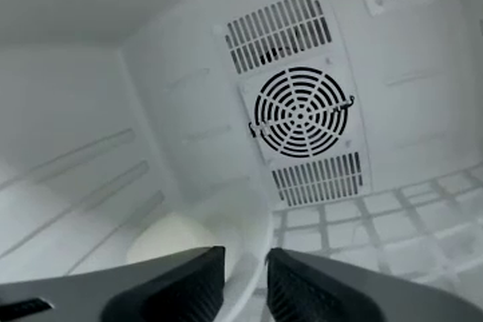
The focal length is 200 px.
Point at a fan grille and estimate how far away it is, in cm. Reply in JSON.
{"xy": [303, 118], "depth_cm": 17.3}
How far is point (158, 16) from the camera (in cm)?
17.1
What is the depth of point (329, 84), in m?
0.159
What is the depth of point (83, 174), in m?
0.149
